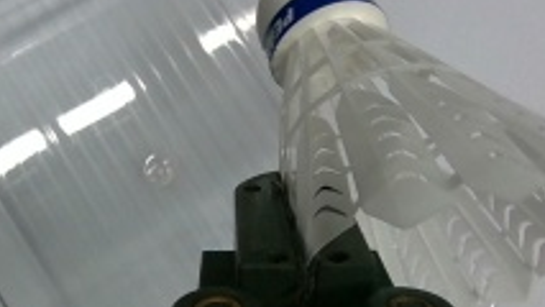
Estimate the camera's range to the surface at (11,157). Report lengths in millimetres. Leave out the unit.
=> 268
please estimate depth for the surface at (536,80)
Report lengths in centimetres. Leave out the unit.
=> 32
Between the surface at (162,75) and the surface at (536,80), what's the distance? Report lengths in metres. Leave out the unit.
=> 0.21
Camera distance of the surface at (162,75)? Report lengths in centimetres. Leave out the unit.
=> 29
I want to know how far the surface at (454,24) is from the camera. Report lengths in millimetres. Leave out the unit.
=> 323
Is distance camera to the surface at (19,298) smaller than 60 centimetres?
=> yes
